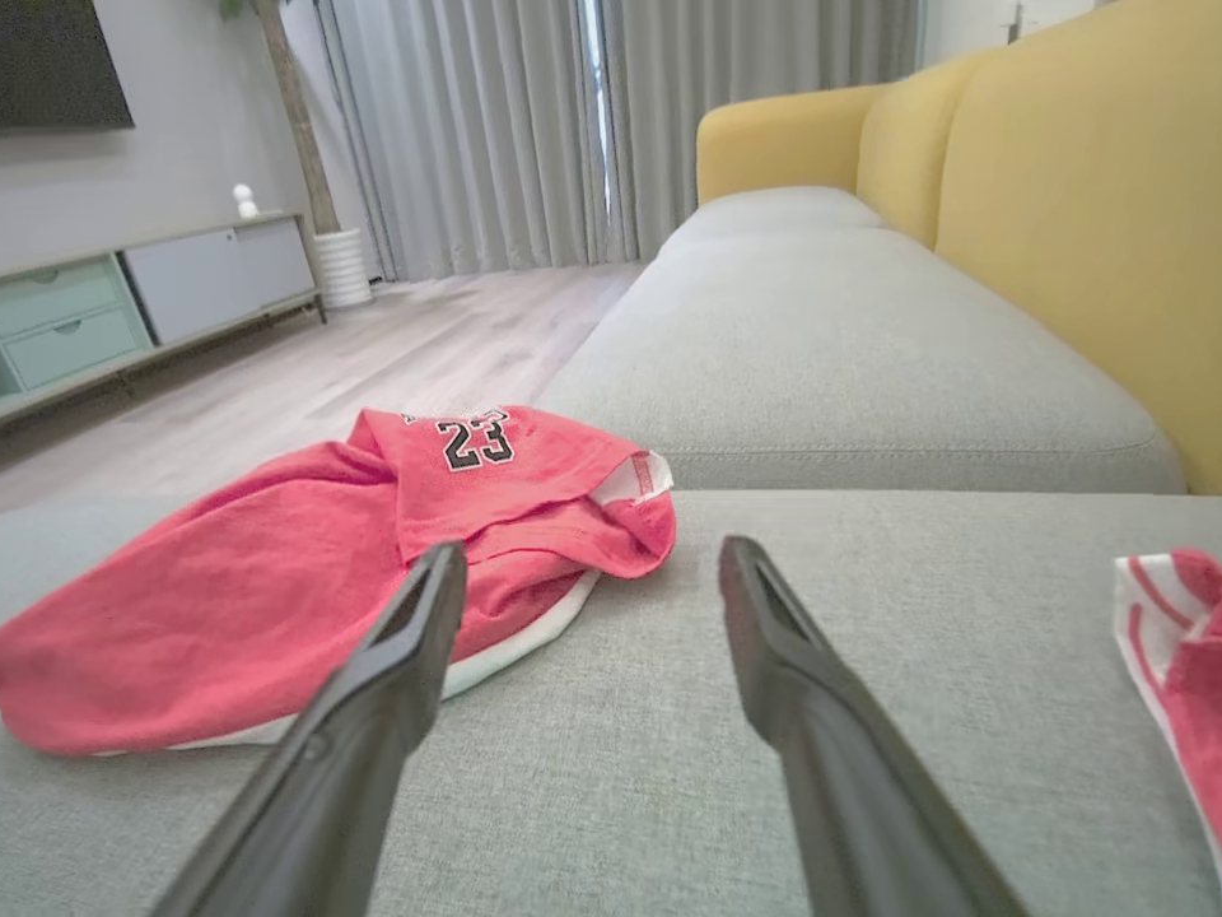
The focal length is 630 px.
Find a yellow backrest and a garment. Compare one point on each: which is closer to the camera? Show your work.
Yellow backrest: pixel (1169, 186), depth ≈ 52.1 cm
Garment: pixel (178, 651), depth ≈ 23.3 cm
Compare the depths: 23.3 < 52.1
Closer: garment
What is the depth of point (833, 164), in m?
2.304
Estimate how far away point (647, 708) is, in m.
0.220
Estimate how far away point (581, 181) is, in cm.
339.0
